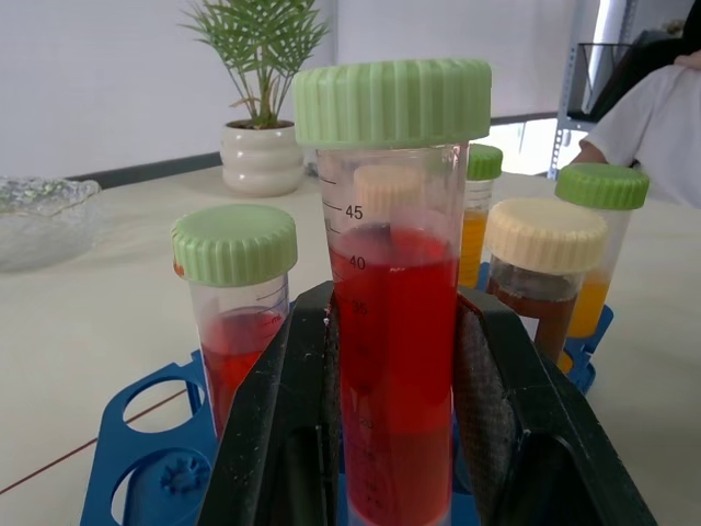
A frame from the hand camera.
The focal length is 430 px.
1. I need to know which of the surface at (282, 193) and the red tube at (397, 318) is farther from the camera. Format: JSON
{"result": "surface at (282, 193)"}
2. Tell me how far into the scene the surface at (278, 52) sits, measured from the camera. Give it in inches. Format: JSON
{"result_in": 19.0}
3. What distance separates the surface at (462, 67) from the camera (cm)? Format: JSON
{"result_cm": 6.3}
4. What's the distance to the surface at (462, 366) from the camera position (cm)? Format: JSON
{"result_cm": 8.3}
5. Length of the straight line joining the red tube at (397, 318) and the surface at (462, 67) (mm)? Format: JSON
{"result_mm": 42}
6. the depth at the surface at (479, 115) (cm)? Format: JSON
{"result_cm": 6.6}
